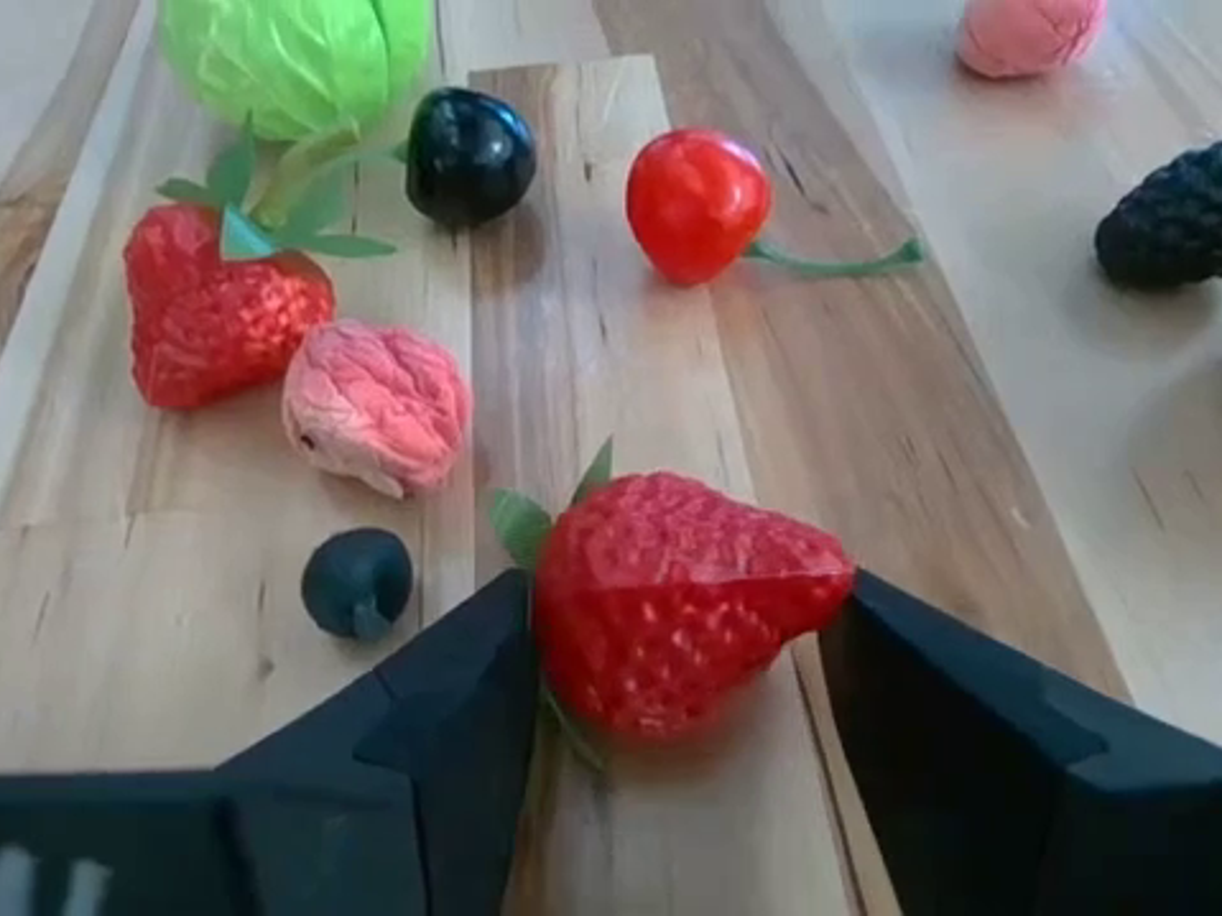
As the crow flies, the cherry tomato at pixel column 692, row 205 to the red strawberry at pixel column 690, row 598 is 2.9 inches.
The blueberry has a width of 0.6 inches.
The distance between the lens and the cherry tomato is 5.5 inches.
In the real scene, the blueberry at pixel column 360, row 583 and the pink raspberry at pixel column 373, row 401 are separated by 1.0 inches, point to point.
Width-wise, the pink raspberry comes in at 1.1 inches.
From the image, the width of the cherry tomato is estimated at 1.0 inches.
